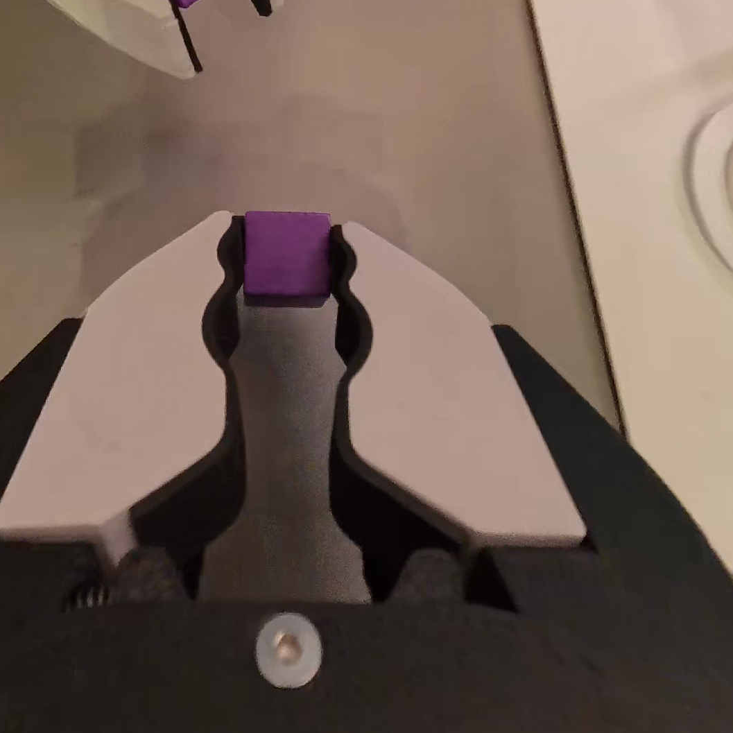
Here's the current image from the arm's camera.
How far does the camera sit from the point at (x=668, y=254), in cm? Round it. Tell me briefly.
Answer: From the viewpoint of this photo, the point at (x=668, y=254) is 20 cm away.
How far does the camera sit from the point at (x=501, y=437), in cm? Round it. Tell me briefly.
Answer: From the viewpoint of this photo, the point at (x=501, y=437) is 8 cm away.
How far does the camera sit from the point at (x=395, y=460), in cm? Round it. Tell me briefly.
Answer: From the viewpoint of this photo, the point at (x=395, y=460) is 8 cm away.
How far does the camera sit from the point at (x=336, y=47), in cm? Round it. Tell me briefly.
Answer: From the viewpoint of this photo, the point at (x=336, y=47) is 18 cm away.
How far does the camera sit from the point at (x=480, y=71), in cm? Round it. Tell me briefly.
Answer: From the viewpoint of this photo, the point at (x=480, y=71) is 19 cm away.
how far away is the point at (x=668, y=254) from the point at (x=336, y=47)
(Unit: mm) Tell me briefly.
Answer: The distance of the point at (x=336, y=47) from the point at (x=668, y=254) is about 133 mm.
